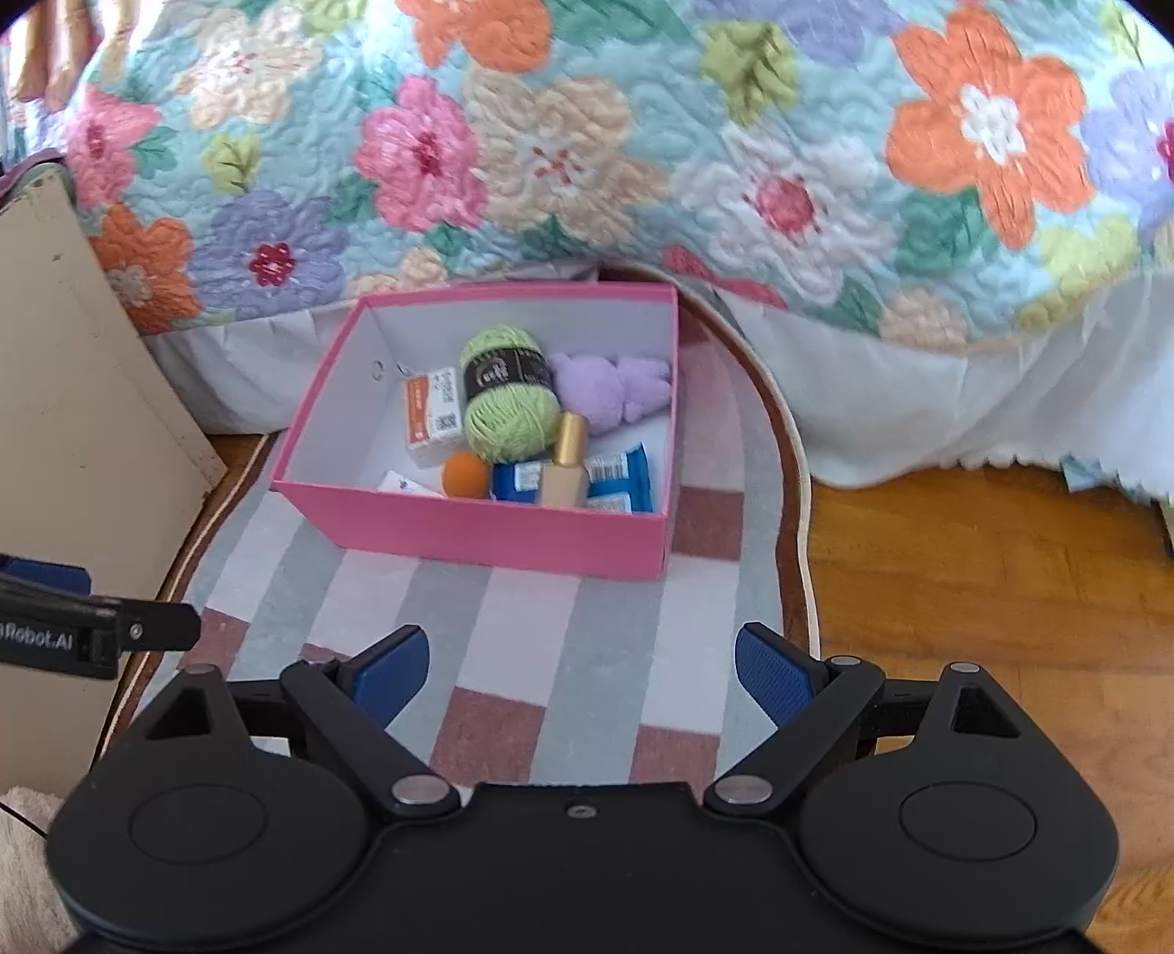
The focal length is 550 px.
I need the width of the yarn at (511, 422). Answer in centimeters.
6.3 cm
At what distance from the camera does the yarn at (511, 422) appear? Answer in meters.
0.413 m
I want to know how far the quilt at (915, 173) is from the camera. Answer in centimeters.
22.4 cm
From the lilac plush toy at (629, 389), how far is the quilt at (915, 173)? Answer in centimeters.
28.7 cm
